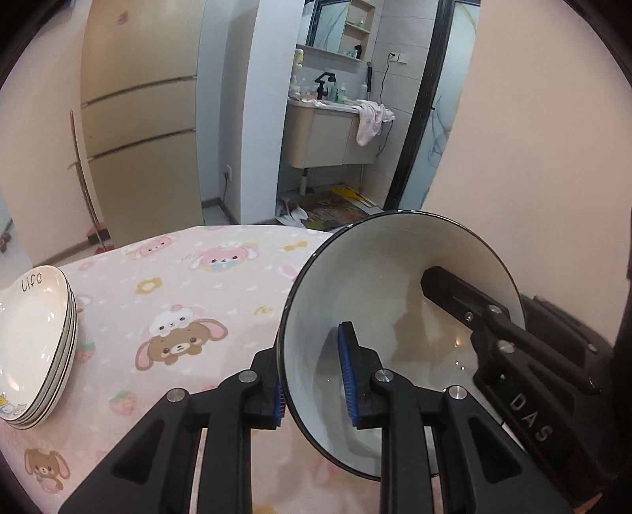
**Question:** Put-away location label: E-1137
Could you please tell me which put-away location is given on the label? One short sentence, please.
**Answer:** The put-away location is E-1137.

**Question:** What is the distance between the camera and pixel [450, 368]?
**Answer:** Approx. 4.8 inches

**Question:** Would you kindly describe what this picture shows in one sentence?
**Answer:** A black gripper holds a white, dark-rimmed bowl above a table with a pink cartoon-animal cover, with a stack of dishes at the left and a bathroom sink visible through a doorway behind.

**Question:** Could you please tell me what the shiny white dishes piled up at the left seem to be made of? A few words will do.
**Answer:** Glazed ceramic, it seems

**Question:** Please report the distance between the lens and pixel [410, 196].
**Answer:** Approx. 70.8 inches

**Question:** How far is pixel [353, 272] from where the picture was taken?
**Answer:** Approx. 4.7 inches

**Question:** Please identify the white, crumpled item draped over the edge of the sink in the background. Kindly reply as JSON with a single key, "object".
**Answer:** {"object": "towel"}

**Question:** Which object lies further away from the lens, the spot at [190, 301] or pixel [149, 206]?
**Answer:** Pixel [149, 206]

